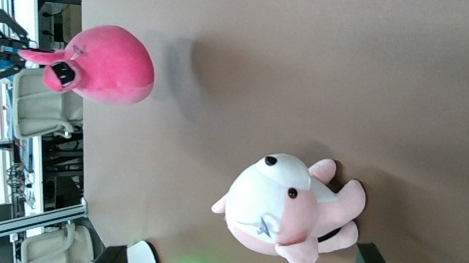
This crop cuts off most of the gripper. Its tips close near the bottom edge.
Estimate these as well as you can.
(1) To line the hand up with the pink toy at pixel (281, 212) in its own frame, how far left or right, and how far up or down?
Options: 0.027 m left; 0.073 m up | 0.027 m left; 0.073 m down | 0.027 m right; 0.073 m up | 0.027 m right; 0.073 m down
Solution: 0.027 m right; 0.073 m down
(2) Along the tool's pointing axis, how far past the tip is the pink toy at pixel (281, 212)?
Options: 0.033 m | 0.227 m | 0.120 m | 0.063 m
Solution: 0.227 m
